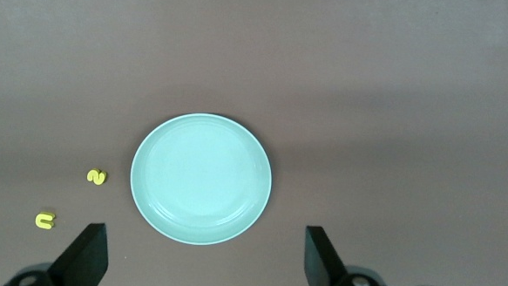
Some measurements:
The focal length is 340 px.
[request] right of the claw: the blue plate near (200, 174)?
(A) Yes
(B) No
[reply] B
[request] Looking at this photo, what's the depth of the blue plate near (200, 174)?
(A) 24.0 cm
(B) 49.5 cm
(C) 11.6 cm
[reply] B
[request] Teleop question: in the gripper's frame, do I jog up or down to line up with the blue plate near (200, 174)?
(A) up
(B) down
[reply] B
